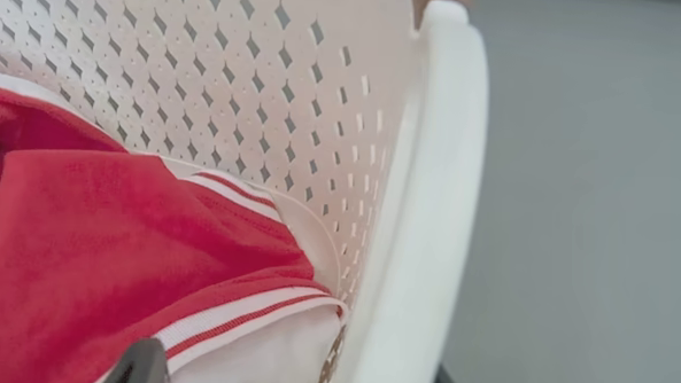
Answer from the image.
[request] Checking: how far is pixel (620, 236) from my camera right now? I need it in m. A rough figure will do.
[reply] Roughly 0.25m.
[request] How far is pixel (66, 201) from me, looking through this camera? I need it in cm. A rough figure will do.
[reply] Maybe 15cm.
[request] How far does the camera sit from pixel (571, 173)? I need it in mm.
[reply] Its depth is about 271mm.
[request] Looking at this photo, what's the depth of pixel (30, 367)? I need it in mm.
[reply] Maybe 128mm.
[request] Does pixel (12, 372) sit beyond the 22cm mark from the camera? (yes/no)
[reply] no
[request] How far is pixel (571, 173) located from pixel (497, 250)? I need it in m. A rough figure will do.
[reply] Close to 0.05m.
